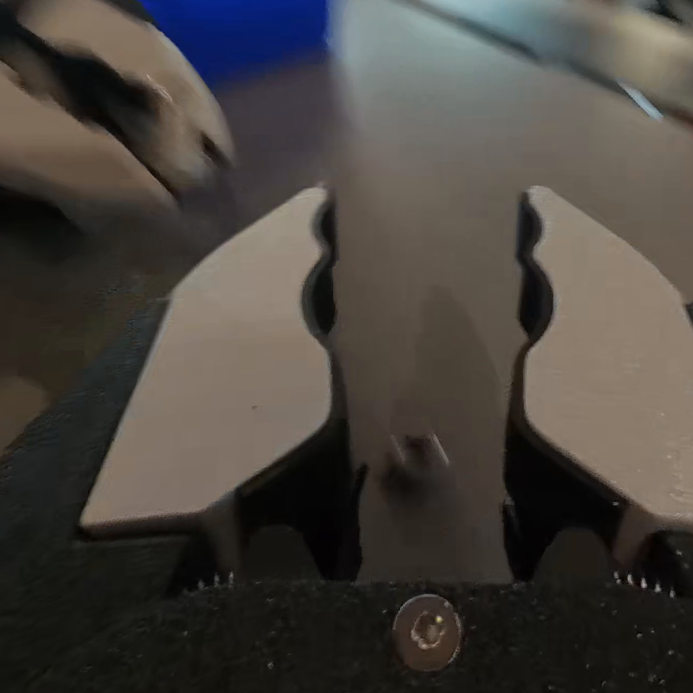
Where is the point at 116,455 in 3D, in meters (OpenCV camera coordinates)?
(-0.026, 0.012, 0.076)

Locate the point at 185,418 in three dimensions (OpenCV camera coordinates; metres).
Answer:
(-0.019, 0.008, 0.078)

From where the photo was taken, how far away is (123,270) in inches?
10.39

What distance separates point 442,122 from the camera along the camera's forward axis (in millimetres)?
342

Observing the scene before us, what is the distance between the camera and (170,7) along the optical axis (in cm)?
34.6

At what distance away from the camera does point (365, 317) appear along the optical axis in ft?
0.774

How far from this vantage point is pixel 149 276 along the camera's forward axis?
0.261 meters

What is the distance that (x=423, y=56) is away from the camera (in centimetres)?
41.4

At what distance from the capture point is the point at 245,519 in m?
0.070

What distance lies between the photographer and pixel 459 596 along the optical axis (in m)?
0.055

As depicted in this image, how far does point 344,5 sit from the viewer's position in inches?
19.65
